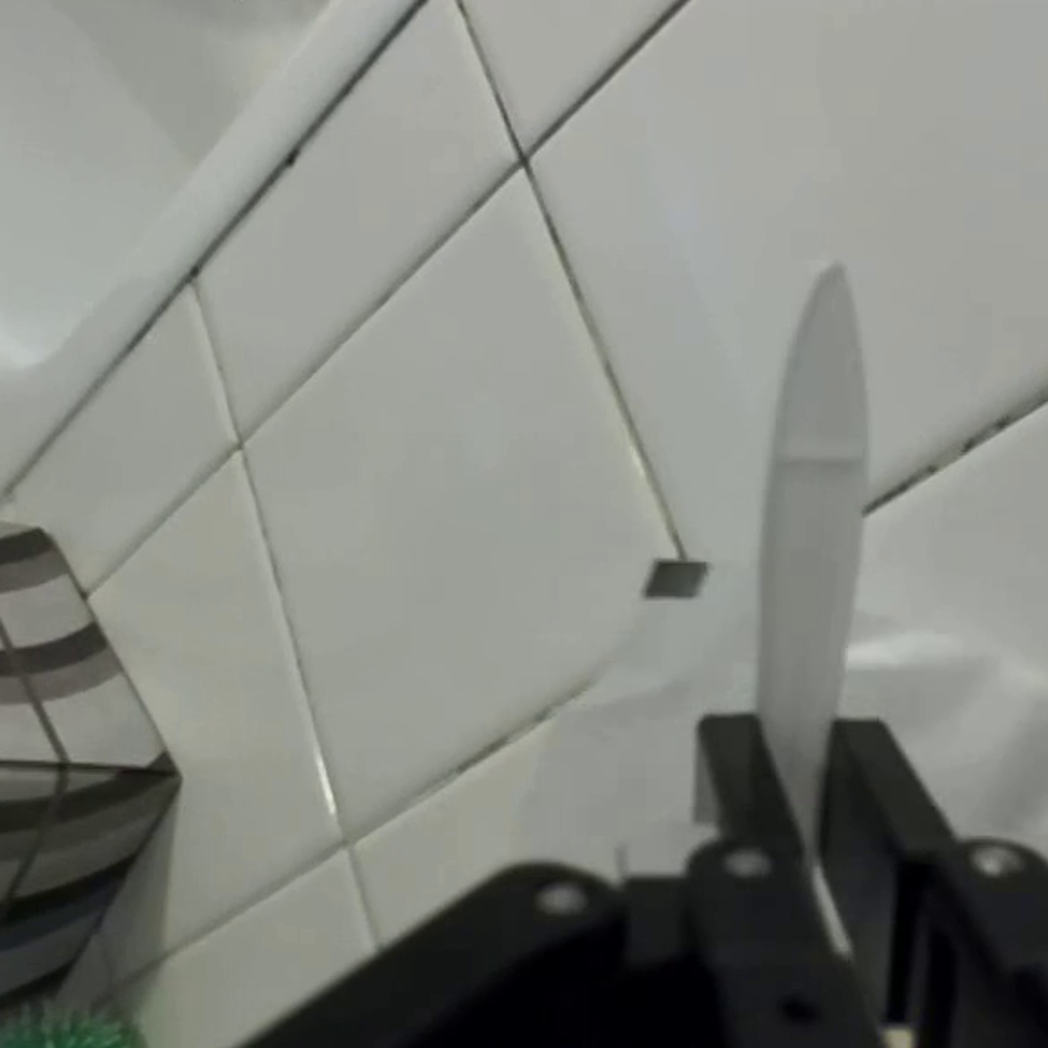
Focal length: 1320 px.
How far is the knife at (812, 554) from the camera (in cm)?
15.8
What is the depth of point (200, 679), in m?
0.356
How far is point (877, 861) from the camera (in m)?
0.144
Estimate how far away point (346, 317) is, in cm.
32.7
